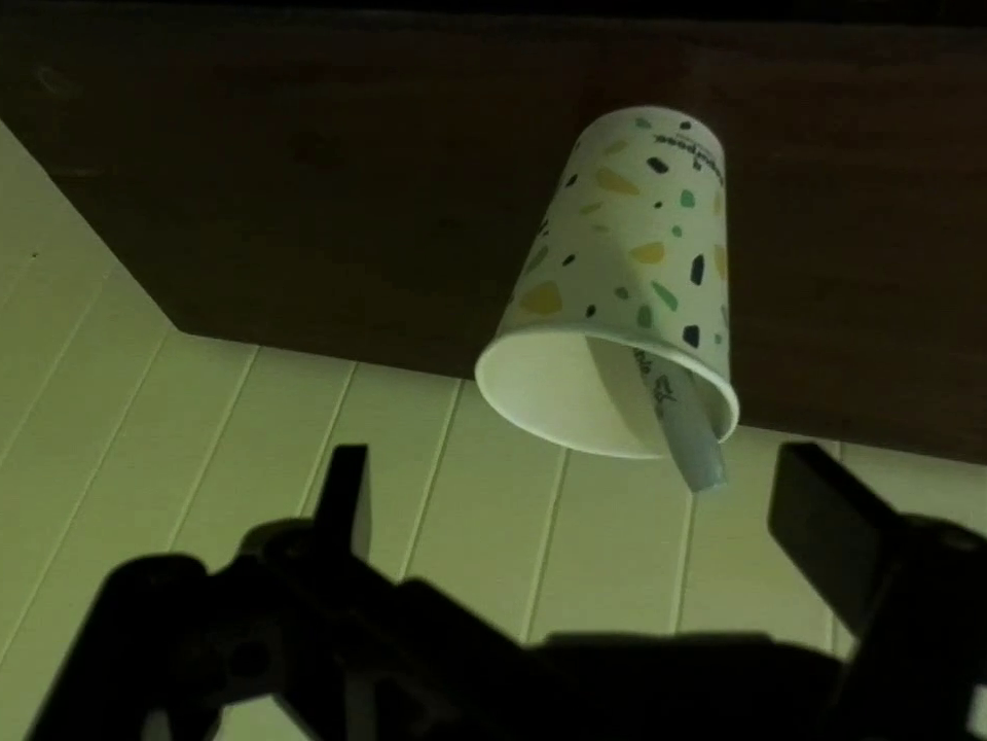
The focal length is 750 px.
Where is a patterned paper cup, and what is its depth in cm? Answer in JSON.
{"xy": [647, 248], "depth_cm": 24.4}
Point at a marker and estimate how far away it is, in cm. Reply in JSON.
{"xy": [691, 433], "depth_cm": 25.7}
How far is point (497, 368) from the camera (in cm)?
27.0
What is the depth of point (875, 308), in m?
0.347
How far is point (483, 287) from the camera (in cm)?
42.0
